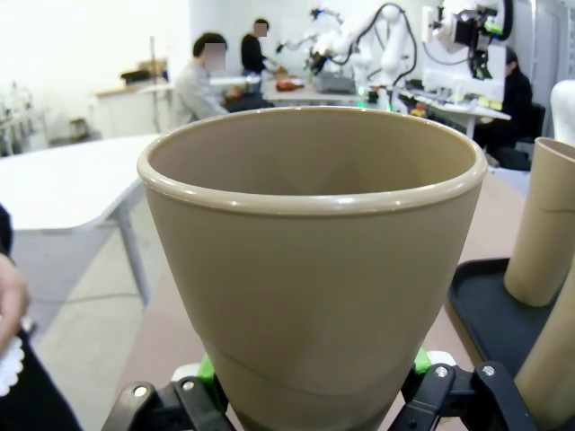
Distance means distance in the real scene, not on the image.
(1) Compute the norm of the vector from point <30, 162> to point <551, 332>.
Solution: 1174 mm.
(2) Between point <452, 28> and point <180, 14>, which is nearer the lens?
Solution: Point <452, 28>.
(3) Please report the distance between the lens and point <322, 180>.
Solution: 119 mm.
(4) Estimate depth: point <361, 83>.
Solution: 2387 mm.
(5) Estimate the distance between the camera and point <131, 83>.
Solution: 3657 mm.
(6) In this picture, how far from the camera is point <30, 162>?
Solution: 781 mm.
(7) From where this photo was taken, how far away is point <551, 332>?
Solution: 148 mm.
(8) Next, the distance between point <131, 83> and point <452, 28>.
Solution: 4173 mm.
